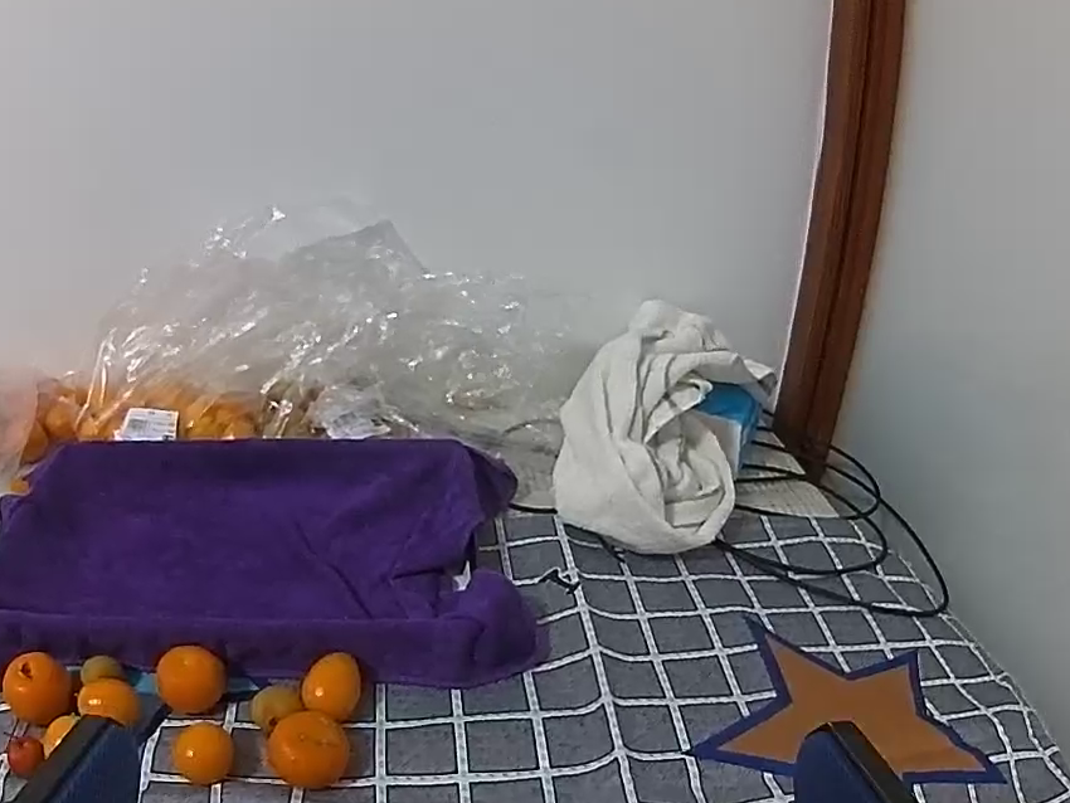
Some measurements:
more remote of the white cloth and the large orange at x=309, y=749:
The white cloth.
